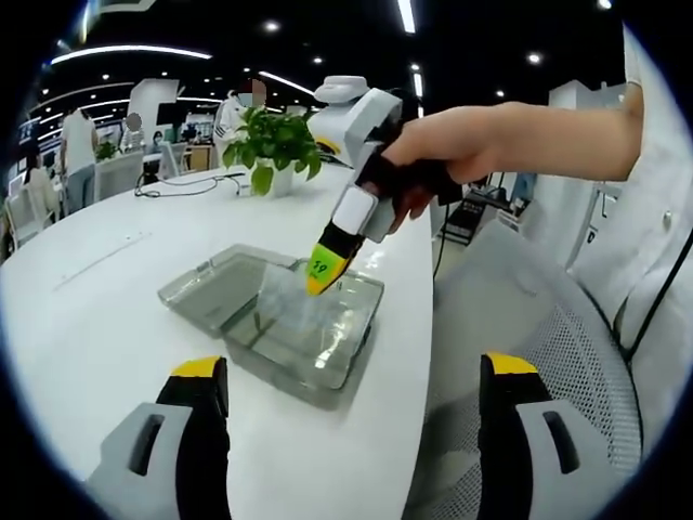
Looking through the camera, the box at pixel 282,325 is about 246 millimeters away.
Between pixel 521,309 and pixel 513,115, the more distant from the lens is pixel 521,309.
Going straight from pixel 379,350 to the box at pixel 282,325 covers 115 millimeters.
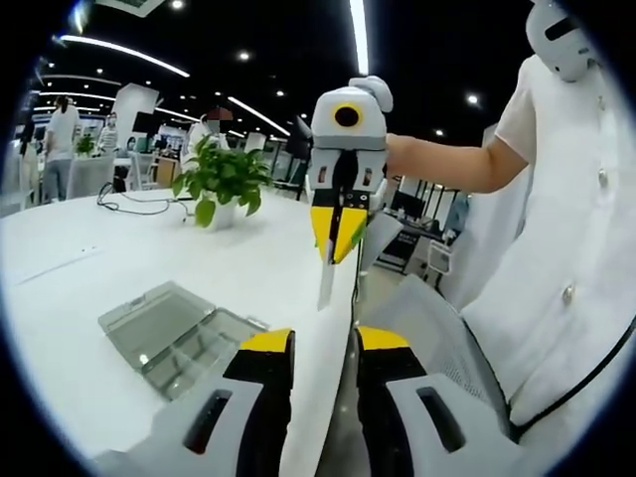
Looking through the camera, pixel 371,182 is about 188 millimeters away.
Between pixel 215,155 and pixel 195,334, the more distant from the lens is pixel 215,155.
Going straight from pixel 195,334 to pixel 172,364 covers 55 millimeters.
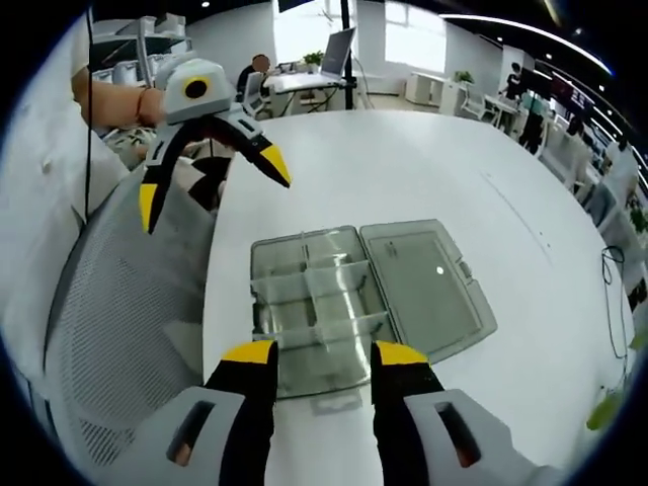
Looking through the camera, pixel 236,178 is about 401 millimeters away.
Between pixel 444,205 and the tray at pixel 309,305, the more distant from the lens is pixel 444,205.
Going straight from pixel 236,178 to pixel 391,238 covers 332 millimeters.
